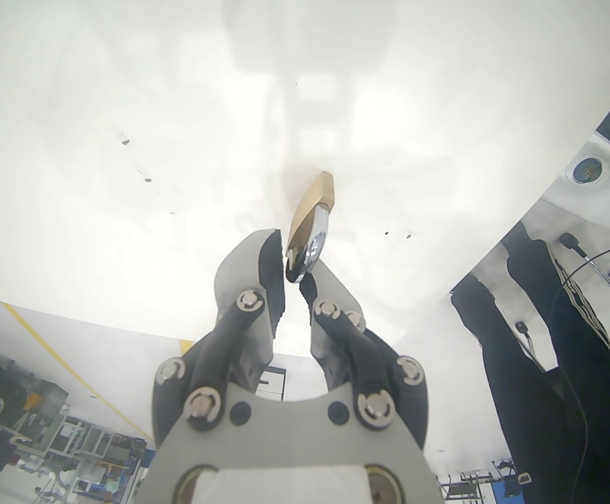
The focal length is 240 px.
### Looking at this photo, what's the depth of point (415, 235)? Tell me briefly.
I'd estimate 17.1 cm.

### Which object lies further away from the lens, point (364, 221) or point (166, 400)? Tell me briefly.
Point (364, 221) is further.

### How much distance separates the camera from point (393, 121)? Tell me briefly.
12.1 cm from the camera.

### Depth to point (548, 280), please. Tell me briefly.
That's 71.7 cm.

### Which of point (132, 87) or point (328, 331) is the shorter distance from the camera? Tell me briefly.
That would be point (328, 331).

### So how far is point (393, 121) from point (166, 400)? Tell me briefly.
I'd say 15.1 cm.

